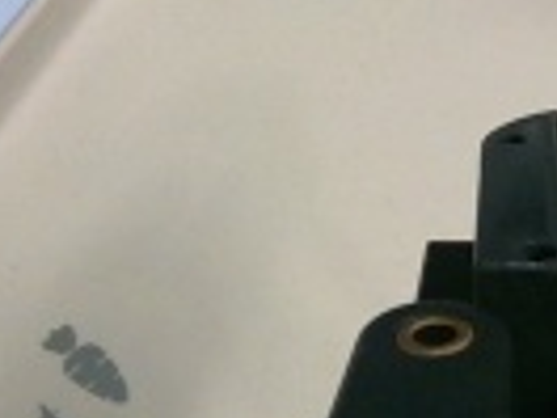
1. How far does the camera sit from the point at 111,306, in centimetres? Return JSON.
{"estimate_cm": 20.6}
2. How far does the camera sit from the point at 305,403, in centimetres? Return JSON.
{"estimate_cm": 20.5}
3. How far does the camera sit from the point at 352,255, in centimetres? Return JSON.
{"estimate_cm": 22.4}
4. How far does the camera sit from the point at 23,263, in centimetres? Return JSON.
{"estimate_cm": 20.7}
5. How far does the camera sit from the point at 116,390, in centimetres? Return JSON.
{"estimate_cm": 19.8}
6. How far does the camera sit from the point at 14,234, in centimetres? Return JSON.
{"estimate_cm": 20.9}
